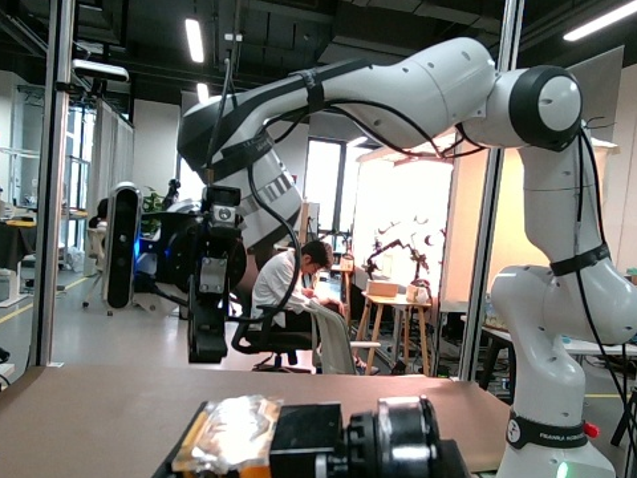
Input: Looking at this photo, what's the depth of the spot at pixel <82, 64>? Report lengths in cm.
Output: 122.5 centimeters
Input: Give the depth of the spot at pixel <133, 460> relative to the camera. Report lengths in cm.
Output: 87.4 centimeters
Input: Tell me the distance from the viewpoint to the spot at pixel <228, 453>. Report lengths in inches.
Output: 5.0 inches
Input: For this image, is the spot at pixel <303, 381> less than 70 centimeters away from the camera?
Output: no
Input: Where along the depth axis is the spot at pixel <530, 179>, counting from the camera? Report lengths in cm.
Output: 76.3 centimeters
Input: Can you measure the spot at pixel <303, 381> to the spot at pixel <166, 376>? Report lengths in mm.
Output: 361 millimeters
